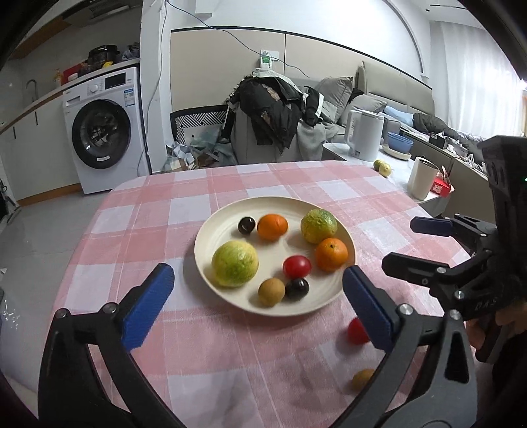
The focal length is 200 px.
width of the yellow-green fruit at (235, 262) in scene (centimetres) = 4.6
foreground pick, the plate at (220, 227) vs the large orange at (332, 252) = large orange
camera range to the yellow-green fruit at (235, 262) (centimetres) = 18.4
